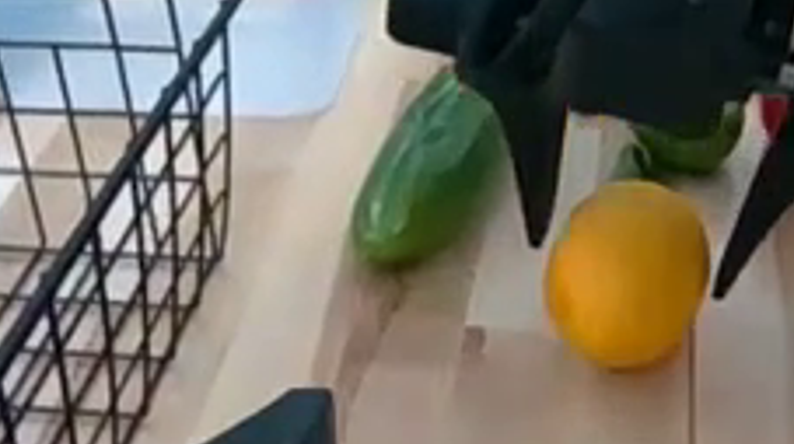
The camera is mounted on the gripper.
1. Measure the width of the lemon at pixel column 627, row 274 from the image. [centimetres] Answer in JSON.
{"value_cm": 5.8}
